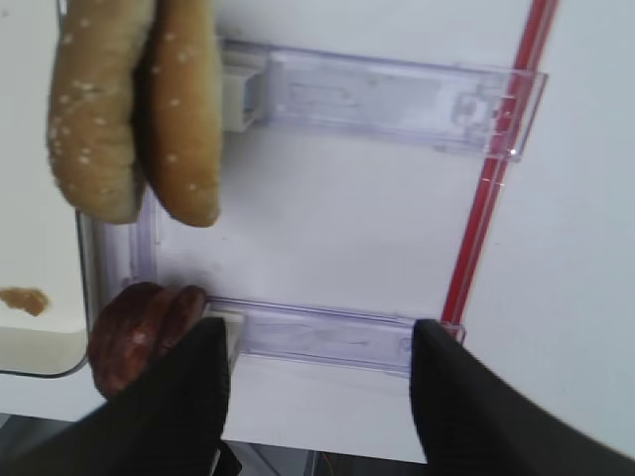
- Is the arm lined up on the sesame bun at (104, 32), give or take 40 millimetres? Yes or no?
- No
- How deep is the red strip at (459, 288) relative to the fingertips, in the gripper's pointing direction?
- 12.2 centimetres ahead.
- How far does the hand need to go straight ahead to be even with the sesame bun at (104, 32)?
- 4.0 centimetres.
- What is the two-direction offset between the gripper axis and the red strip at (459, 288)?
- It's 7.3 centimetres to the right and 5.0 centimetres down in the gripper's frame.
